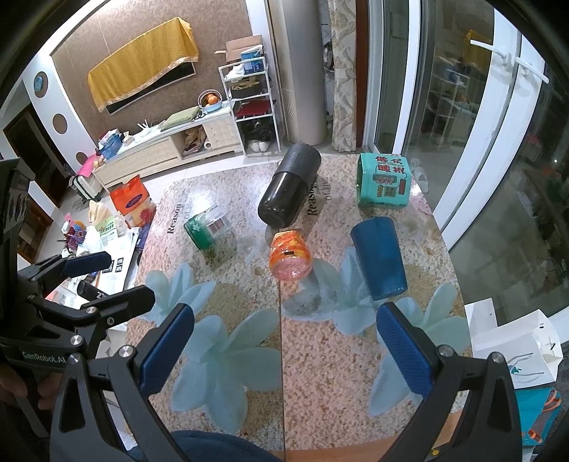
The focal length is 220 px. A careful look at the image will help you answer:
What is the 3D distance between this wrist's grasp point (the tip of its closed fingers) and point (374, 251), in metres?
0.207

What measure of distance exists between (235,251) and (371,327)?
0.876 ft

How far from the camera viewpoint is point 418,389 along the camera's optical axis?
61 mm

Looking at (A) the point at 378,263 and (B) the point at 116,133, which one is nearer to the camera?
(A) the point at 378,263

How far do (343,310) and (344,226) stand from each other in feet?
0.507

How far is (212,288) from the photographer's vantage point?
36.1 cm

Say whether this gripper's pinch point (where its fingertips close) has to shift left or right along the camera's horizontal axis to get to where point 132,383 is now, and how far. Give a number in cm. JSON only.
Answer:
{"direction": "left", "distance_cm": 5.4}

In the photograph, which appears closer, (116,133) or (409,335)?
(409,335)

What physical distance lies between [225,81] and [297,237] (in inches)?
56.78

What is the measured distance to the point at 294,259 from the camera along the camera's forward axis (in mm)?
305

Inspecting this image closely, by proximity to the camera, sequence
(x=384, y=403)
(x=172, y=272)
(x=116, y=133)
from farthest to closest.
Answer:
(x=116, y=133) > (x=172, y=272) > (x=384, y=403)

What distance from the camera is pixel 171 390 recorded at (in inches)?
10.56

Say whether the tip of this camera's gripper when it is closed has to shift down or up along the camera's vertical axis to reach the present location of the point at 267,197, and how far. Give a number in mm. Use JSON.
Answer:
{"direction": "up", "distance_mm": 113}

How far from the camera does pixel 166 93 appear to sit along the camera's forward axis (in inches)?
55.20

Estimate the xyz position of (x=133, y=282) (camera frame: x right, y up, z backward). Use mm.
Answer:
(-620, -164, -717)

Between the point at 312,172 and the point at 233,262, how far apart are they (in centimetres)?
22.5

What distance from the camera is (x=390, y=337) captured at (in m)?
0.092

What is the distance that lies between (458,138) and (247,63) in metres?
1.963

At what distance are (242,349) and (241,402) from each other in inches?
3.43

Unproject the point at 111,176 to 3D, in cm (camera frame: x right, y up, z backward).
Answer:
(-187.9, 69.8, -170.8)

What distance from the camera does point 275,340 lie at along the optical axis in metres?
0.304

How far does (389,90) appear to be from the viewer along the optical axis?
114.6 centimetres

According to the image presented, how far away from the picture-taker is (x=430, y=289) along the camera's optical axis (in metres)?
0.307

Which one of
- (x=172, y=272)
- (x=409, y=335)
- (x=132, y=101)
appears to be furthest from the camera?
(x=132, y=101)

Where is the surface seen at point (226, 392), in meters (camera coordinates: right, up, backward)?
(-0.091, -0.229, -0.266)

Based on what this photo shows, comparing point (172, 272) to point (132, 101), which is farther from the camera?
point (132, 101)

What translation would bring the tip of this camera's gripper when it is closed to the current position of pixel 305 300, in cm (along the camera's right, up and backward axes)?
(2.9, -5.4, -20.2)
